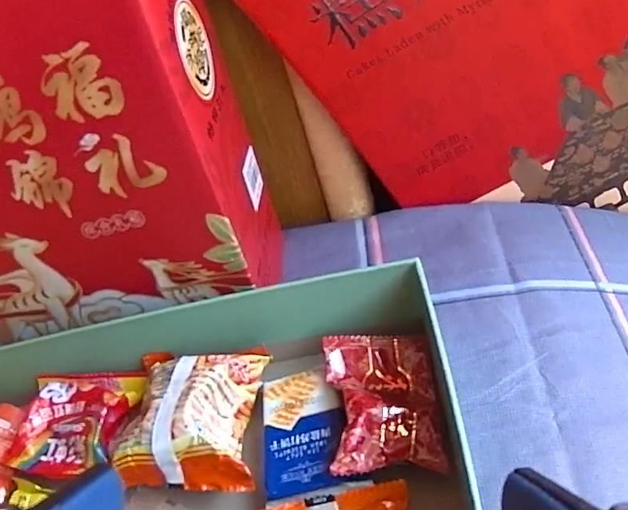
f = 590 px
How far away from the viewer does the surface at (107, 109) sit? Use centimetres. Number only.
26.4

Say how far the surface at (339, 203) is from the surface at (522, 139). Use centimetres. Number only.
14.7

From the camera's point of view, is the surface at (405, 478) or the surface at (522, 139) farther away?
surface at (522, 139)

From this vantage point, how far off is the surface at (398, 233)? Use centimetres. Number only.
42.0

